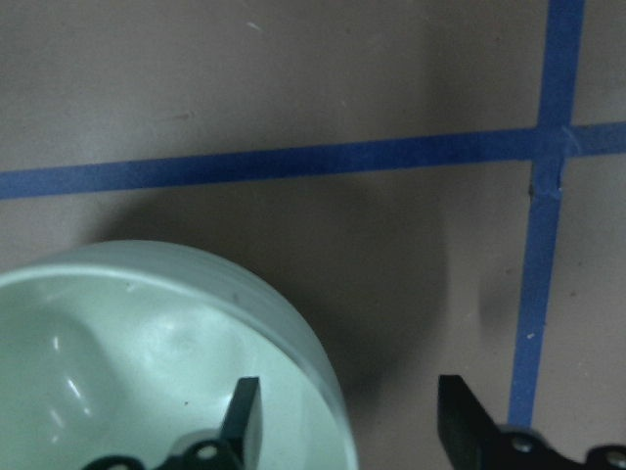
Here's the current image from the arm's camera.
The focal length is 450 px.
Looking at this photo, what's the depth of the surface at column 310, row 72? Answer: I'd estimate 5.5 inches.
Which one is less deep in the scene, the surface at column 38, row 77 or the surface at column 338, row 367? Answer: The surface at column 38, row 77 is in front.
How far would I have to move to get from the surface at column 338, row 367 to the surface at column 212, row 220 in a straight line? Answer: ~3.1 inches
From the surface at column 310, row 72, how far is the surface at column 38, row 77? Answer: About 3.5 inches, straight-line.
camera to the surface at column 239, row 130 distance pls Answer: Estimated at 5.8 inches.
